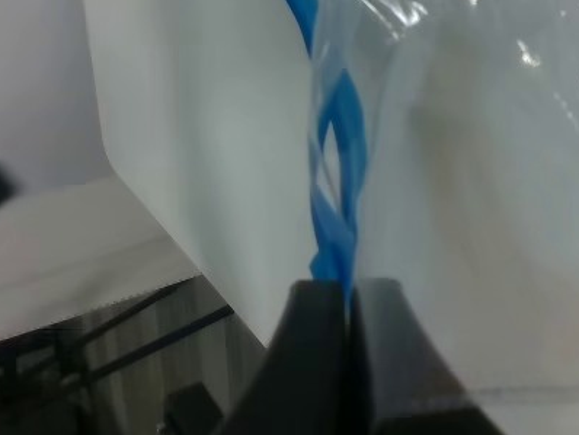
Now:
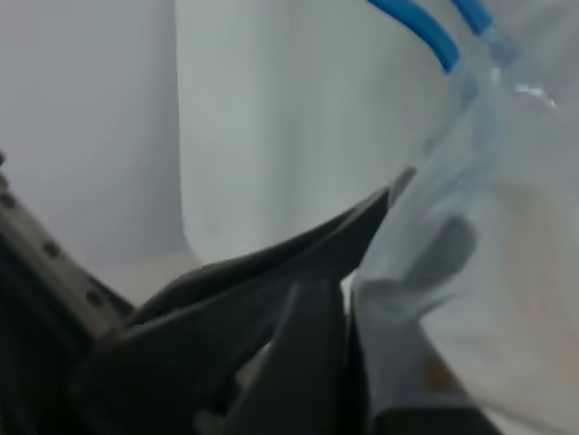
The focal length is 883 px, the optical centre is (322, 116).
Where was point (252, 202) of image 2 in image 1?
[164, 115]
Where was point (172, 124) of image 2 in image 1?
[84, 42]
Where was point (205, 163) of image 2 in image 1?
[117, 79]
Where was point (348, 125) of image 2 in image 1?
[245, 22]
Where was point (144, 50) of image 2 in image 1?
out of view
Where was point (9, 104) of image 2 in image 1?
out of view
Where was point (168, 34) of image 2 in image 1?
out of view
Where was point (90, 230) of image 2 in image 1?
[8, 157]
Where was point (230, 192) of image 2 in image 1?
[143, 106]
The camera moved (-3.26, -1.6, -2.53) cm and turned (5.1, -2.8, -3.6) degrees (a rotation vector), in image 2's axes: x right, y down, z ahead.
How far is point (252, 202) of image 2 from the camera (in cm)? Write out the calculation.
In image 1: (164, 115)
Lens distortion: small
Without the rotation = (164, 115) rotated by (-5.1, 2.8, 3.6) degrees = (206, 185)
Shift in x = 206 - 252 = -46 px
Pixels from centre = 206 - 322 = -116 px
Depth = (focal length * move right - pixels from centre * move ahead) / shift = (883 * (-3.26) - (-116) * (-2.53)) / (-46) = (-2878.58 - 293.48) / (-46) = -3172.06 / (-46) = 69.0 cm
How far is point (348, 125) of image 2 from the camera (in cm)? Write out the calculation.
In image 1: (245, 22)
Lens distortion: small
Without the rotation = (245, 22) rotated by (-5.1, 2.8, 3.6) degrees = (292, 98)
Shift in x = 292 - 348 = -56 px
Pixels from centre = 292 - 322 = -30 px
Depth = (focal length * move right - pixels from centre * move ahead) / shift = (883 * (-3.26) - (-30) * (-2.53)) / (-56) = (-2878.58 - 75.9) / (-56) = -2954.48 / (-56) = 52.8 cm
